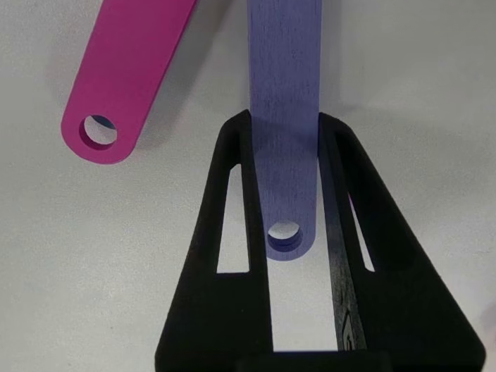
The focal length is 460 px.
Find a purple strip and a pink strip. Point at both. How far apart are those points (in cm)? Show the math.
Purple strip: at (283, 74), depth ≈ 11.1 cm
Pink strip: at (145, 30), depth ≈ 11.1 cm
Offset in the image plane ≈ 3.5 cm
Depth offset = 11.1 - 11.1 = 0.0 cm
Total distance = √(offset in the image plane² + depth offset²) = √(3.5² + 0.0²) = 3.5 cm
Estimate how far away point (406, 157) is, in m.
0.14
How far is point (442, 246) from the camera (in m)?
0.15
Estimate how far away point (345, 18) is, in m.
0.12
